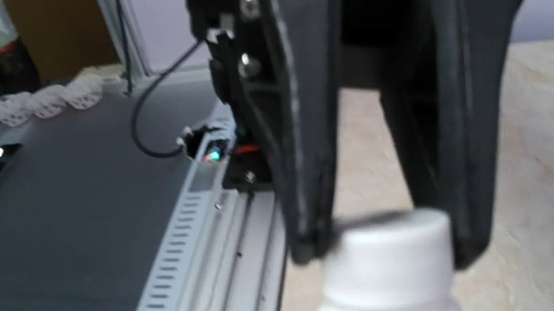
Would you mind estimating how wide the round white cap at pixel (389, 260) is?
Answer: roughly 2.4 cm
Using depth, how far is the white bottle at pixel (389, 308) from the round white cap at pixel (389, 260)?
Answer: 0.8 cm or so.
